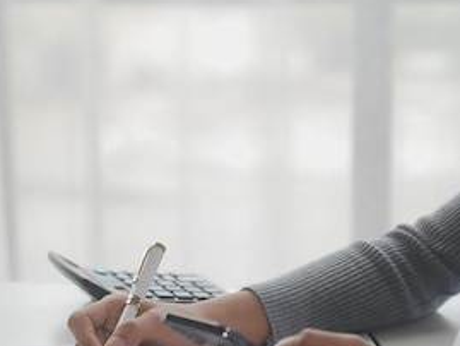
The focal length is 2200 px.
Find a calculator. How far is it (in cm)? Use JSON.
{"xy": [125, 280], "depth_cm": 183.0}
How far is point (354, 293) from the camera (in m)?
1.772
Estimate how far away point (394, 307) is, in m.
1.769
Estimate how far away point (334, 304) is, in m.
1.765
